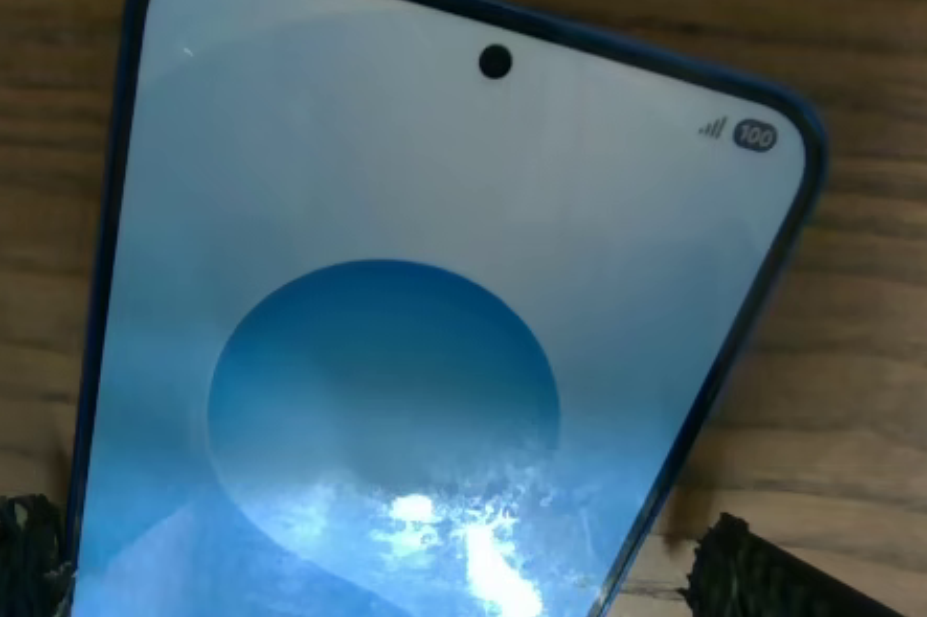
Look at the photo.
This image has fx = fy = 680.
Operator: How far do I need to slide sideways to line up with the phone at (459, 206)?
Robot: right 1.1cm
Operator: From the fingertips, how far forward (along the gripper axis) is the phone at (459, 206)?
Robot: 0.7cm
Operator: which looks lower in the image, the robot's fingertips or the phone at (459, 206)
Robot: the robot's fingertips
